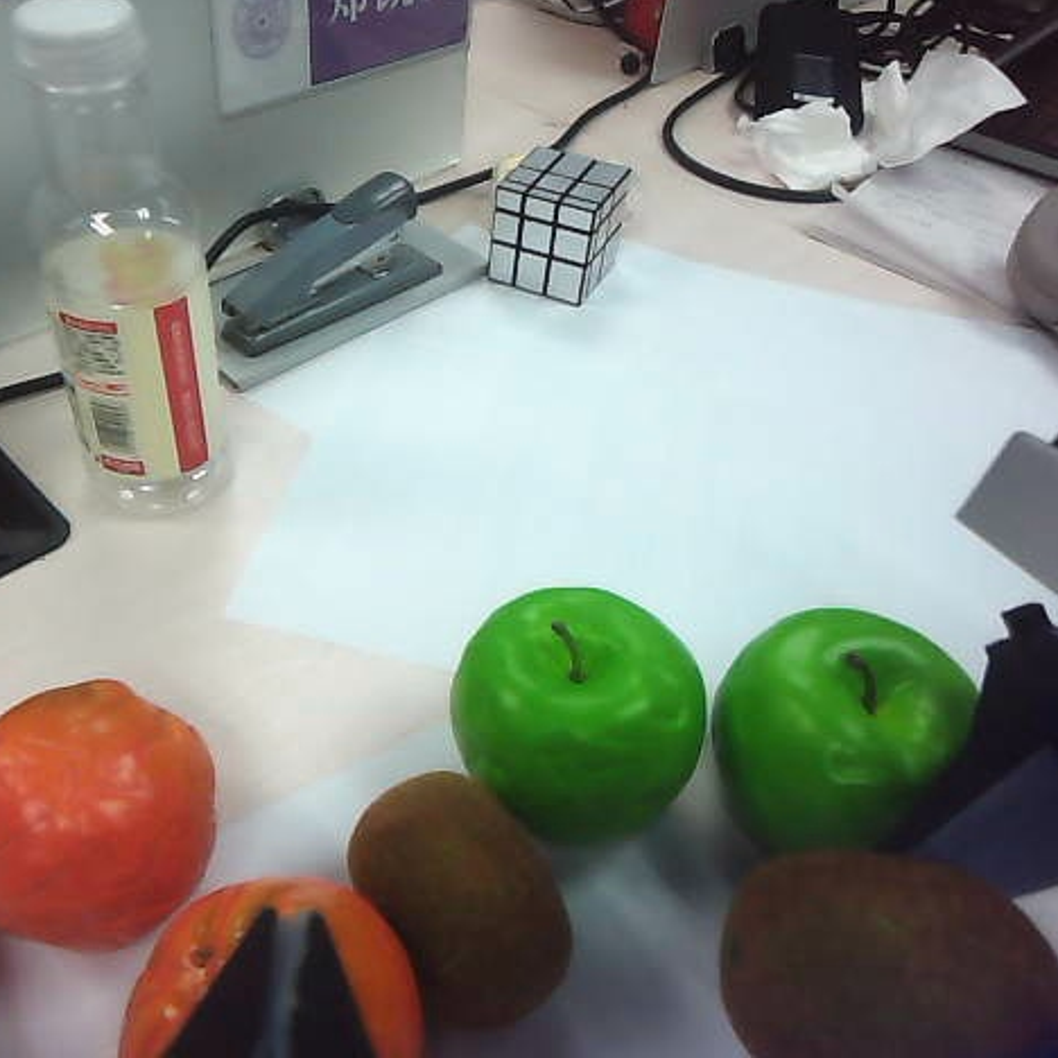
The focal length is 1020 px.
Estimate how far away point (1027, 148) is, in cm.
67.9
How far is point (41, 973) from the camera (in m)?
0.311
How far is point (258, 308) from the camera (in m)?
0.520
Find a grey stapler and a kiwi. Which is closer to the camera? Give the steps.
Grey stapler: at (349, 261), depth ≈ 54.4 cm
Kiwi: at (469, 894), depth ≈ 27.5 cm
Comparison: 27.5 < 54.4
Closer to the camera: kiwi
